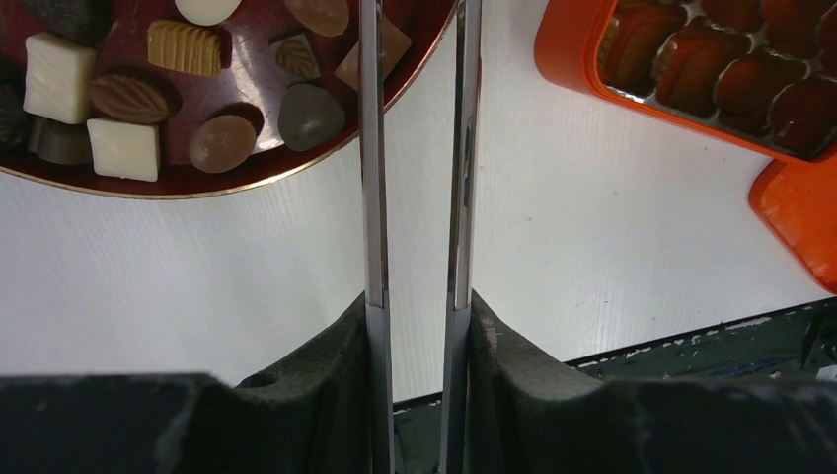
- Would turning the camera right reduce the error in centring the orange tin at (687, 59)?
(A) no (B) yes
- B
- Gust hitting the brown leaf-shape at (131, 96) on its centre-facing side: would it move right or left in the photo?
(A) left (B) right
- A
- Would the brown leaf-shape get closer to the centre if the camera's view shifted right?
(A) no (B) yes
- A
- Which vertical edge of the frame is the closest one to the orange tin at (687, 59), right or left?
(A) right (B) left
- A
